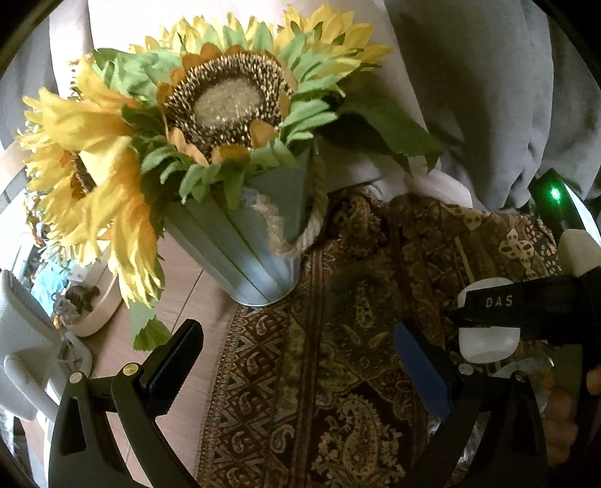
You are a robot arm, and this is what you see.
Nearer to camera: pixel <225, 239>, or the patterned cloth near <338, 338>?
Pixel <225, 239>
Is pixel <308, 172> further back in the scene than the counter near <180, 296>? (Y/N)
N
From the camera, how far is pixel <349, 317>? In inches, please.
9.0 in
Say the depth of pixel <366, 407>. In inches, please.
6.4 in
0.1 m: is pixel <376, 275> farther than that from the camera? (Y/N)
Y
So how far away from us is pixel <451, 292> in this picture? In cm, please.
22.4 cm
